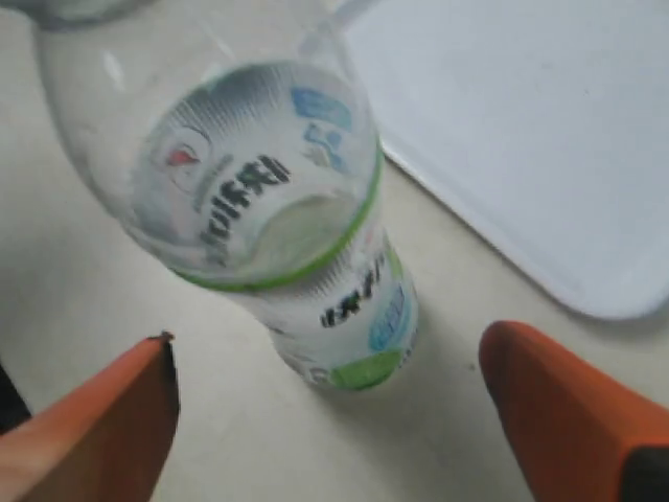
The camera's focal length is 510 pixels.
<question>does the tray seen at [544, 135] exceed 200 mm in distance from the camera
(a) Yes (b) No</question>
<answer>a</answer>
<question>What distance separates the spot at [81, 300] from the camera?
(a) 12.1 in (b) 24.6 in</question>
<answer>a</answer>
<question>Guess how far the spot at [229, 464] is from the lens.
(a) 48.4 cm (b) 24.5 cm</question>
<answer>b</answer>
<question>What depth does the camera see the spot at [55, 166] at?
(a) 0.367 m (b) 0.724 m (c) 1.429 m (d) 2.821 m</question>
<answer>a</answer>
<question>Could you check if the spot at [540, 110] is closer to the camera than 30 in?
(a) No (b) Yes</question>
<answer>b</answer>
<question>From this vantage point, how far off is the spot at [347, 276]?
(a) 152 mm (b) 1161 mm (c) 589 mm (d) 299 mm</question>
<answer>a</answer>
